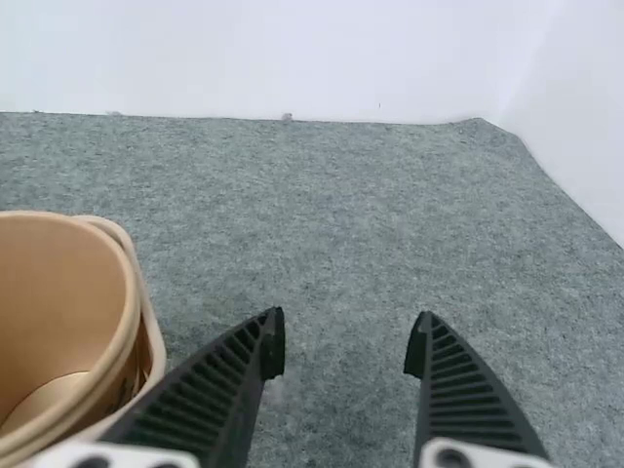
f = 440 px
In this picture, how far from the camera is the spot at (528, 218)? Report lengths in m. 0.427 metres
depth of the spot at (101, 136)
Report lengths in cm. 44.3 centimetres
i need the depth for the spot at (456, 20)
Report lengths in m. 0.499 metres
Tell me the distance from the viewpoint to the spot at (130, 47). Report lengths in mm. 450 millimetres
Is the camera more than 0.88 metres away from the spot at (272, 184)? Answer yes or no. no
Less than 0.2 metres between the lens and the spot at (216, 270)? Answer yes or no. no
